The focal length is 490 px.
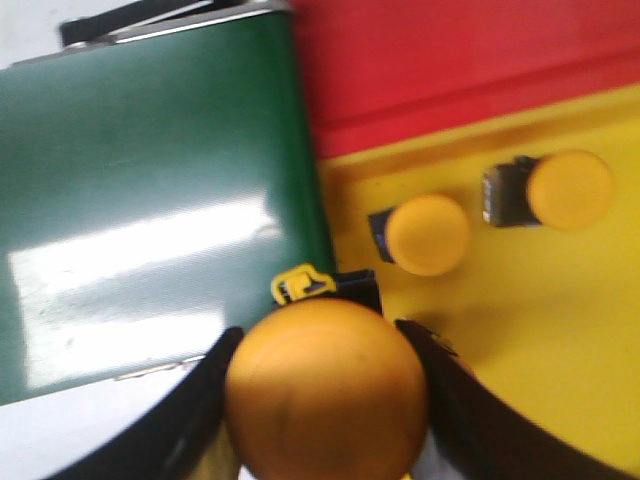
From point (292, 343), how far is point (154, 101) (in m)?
0.18

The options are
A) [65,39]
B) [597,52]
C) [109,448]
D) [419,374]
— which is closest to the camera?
[109,448]

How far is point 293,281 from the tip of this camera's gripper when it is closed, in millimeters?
24

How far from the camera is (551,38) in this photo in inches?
11.71

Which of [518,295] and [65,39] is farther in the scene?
[518,295]

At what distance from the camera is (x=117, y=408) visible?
11.99 inches

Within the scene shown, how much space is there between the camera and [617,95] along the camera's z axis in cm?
27.1

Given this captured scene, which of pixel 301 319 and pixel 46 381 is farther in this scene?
pixel 46 381

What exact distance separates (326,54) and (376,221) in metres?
0.11

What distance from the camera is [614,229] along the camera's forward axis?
0.30 metres

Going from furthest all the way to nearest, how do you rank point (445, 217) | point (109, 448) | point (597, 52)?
point (597, 52) > point (445, 217) > point (109, 448)

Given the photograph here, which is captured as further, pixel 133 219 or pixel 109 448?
pixel 133 219

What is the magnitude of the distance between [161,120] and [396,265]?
15.8 centimetres

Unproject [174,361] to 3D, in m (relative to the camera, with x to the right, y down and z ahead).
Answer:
(-0.067, 0.063, 0.233)

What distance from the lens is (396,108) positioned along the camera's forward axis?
0.29 meters

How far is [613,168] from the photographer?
0.30 meters

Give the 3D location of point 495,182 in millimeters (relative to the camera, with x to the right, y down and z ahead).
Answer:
(101, -26, 279)

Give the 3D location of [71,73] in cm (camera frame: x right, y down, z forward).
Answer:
(-11.3, -7.1, 22.8)

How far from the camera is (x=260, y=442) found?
8.2cm

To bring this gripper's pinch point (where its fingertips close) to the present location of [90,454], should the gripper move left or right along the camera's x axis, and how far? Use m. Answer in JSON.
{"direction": "left", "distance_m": 0.034}

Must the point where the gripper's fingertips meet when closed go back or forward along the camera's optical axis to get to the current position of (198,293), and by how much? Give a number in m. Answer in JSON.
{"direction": "forward", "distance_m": 0.116}

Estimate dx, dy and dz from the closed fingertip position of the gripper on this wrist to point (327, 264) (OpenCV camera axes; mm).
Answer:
(2, -15, 117)

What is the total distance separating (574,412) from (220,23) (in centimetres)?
29.7

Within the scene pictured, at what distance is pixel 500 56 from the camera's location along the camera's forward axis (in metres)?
0.30

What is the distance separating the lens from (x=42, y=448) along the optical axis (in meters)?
0.30

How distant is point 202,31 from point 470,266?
0.20 m

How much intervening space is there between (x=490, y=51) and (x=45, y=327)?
0.28 m
